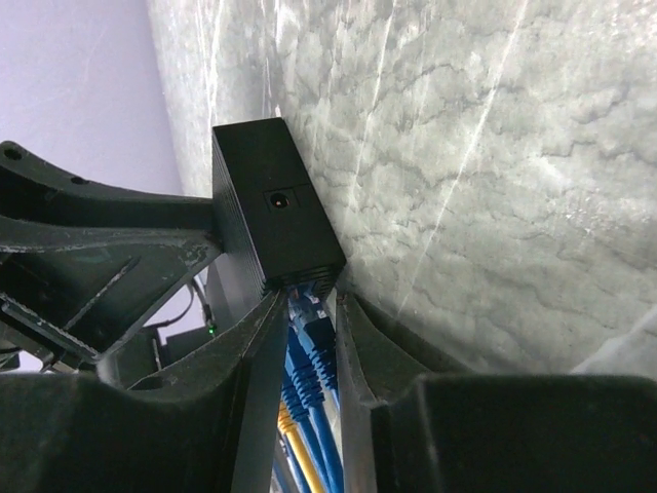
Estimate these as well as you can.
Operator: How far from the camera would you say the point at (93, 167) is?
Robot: Approx. 64.4 centimetres
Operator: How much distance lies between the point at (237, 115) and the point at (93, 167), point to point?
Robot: Approx. 49.8 centimetres
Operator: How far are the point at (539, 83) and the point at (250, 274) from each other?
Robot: Approx. 11.1 centimetres
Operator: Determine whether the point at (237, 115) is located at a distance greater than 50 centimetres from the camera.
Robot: No
